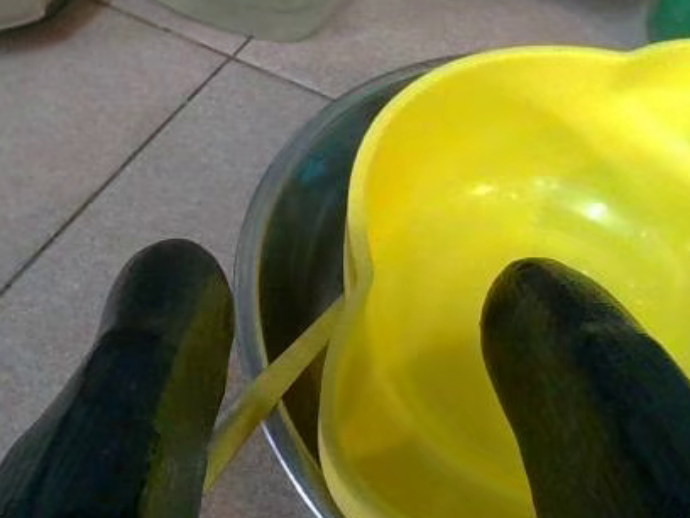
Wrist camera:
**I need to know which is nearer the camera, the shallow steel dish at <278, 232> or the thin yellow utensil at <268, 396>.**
the thin yellow utensil

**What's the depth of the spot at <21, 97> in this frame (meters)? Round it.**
0.23 m

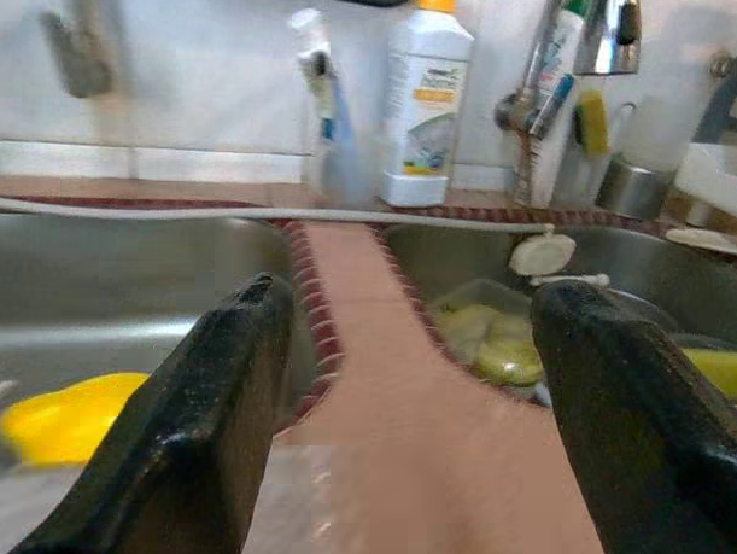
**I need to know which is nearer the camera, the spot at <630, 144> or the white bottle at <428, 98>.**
the white bottle at <428, 98>

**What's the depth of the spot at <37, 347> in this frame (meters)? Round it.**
0.50 m

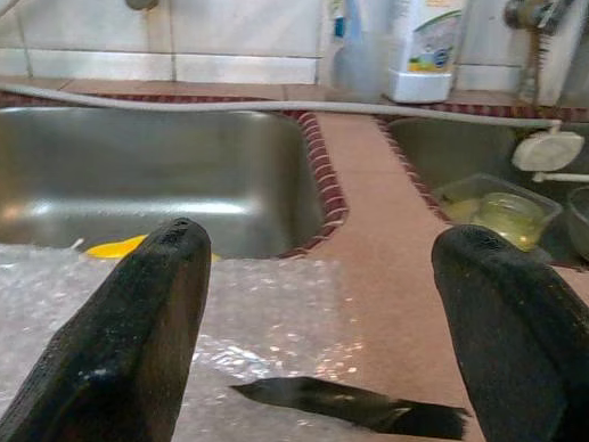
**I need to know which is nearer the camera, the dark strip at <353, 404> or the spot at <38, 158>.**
the dark strip at <353, 404>

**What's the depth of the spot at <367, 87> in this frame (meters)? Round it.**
0.53 m

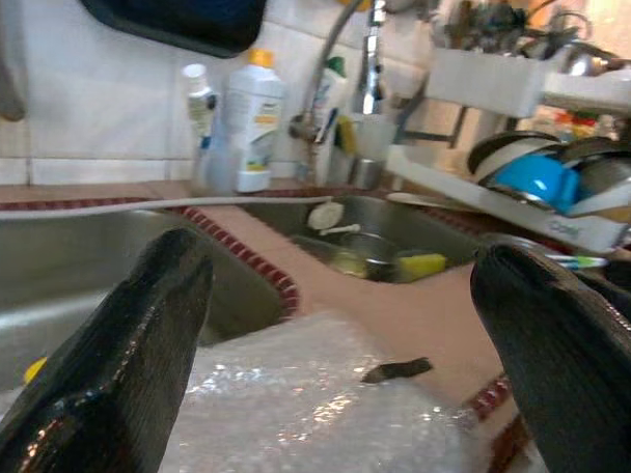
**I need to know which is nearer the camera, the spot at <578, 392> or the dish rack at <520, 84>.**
the spot at <578, 392>

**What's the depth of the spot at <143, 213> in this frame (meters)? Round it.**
0.58 m

